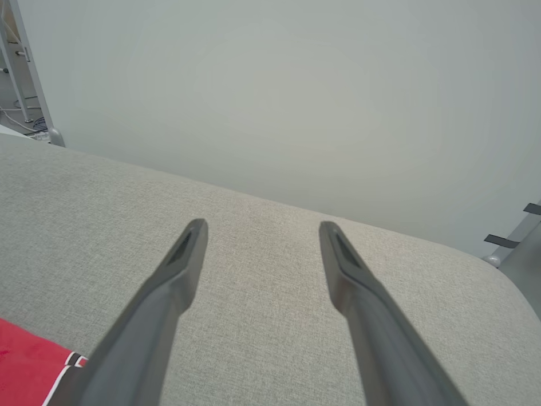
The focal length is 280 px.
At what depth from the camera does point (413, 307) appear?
0.330 meters

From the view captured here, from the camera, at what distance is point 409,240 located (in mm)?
448

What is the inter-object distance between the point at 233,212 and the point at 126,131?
472 mm

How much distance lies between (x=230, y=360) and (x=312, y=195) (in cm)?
46.4

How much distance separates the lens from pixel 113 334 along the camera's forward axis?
5.9cm

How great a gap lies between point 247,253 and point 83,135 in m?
0.682

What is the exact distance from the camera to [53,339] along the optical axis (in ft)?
0.744

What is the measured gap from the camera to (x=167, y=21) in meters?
0.519

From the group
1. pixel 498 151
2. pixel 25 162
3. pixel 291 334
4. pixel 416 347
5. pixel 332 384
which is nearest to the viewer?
pixel 416 347

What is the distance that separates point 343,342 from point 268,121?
17.36 inches

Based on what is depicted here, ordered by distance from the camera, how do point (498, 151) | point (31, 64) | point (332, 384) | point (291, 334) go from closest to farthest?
1. point (332, 384)
2. point (291, 334)
3. point (498, 151)
4. point (31, 64)

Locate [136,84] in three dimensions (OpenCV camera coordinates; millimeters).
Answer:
(-304, -269, 612)

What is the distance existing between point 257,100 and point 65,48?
18.74 inches

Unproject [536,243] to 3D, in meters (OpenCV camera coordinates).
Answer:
(1.147, 0.173, 1.240)

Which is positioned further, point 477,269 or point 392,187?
point 392,187

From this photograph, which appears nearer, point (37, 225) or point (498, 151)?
point (37, 225)

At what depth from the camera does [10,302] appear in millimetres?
241

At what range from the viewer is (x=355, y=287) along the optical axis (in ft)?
0.263

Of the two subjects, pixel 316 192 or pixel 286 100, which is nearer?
pixel 286 100

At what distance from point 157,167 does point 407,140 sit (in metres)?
0.595

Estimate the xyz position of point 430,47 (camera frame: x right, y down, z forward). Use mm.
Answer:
(253, -247, 450)

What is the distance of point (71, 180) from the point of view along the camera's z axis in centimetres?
40.0

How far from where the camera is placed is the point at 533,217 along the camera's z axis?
56.6 centimetres
